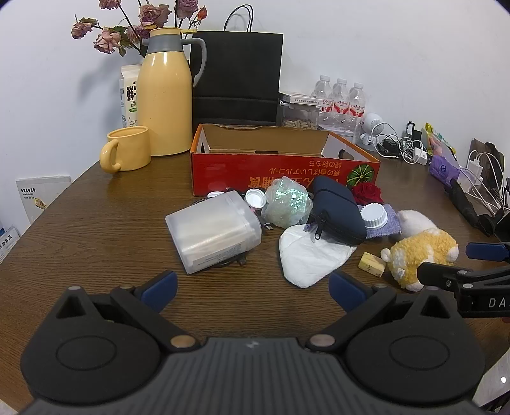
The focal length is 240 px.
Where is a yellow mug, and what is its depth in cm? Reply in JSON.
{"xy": [127, 150], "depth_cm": 42.0}
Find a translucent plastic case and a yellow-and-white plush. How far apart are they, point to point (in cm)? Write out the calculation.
Translucent plastic case: pixel (214, 230), depth: about 22.1 cm
Yellow-and-white plush: pixel (421, 252), depth: about 20.1 cm
Offset in the image plane: about 21.3 cm
Depth offset = 22.1 - 20.1 = 2.0 cm
Total distance = sqrt(offset in the image plane^2 + depth offset^2) = sqrt(21.3^2 + 2.0^2) = 21.4 cm
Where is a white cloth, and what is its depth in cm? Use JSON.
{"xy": [312, 255], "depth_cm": 24.8}
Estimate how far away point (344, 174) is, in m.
0.38
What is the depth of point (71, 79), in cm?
57.3
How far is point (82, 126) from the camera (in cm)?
67.6
